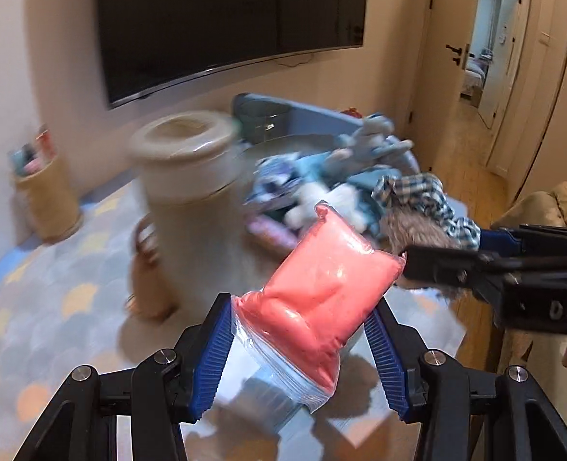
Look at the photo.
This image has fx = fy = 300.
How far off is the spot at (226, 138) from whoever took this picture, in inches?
6.3 in
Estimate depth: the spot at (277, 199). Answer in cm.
33.6 cm
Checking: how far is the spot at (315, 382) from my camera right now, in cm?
9.2 cm
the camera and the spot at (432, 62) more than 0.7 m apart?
yep
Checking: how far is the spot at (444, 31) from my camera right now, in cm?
141.7 cm
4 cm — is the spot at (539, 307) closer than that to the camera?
nope
